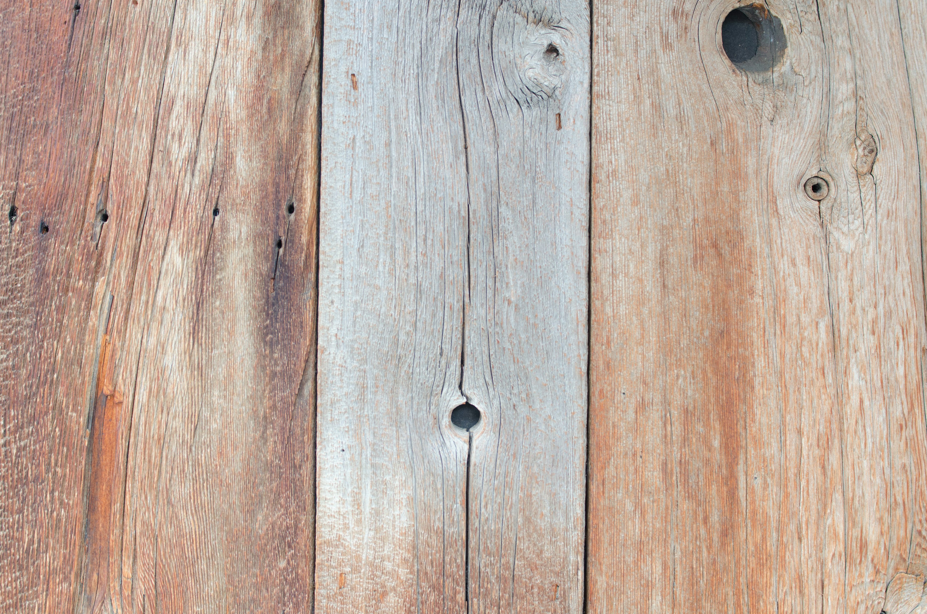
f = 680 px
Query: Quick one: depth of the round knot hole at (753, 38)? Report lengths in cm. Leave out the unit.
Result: 47.6
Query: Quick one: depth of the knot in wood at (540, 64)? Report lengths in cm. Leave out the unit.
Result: 46.7
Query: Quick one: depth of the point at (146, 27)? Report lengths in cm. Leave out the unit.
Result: 47.4
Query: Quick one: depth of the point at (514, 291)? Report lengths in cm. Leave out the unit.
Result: 46.3
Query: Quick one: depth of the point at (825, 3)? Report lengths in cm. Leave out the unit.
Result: 47.2
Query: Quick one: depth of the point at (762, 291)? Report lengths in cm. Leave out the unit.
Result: 46.8
